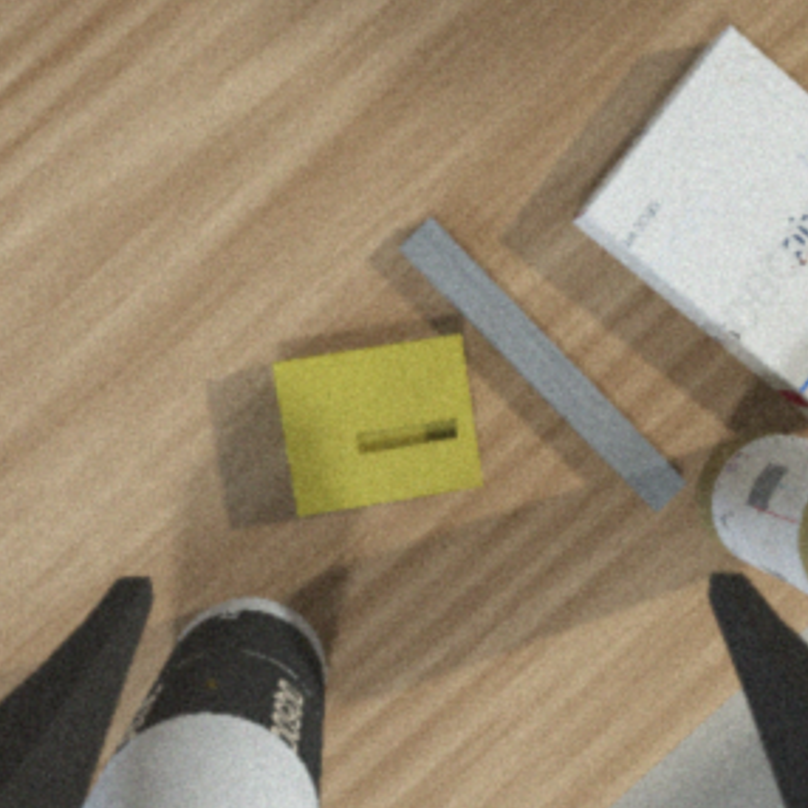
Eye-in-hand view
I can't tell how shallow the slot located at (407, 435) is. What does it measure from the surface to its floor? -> 0.6 cm.
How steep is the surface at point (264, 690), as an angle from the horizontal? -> 90 deg.
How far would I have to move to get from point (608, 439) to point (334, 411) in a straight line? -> 9.9 cm.
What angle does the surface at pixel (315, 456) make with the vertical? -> 90 deg.
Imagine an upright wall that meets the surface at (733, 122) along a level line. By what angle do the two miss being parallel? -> 90 deg.
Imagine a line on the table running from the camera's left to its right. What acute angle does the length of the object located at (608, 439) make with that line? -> 45 deg.
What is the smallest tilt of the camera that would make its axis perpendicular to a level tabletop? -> 5 deg.
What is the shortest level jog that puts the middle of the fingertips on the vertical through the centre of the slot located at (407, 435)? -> 1.2 cm.
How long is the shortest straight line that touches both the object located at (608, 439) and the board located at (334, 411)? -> 0.6 cm.
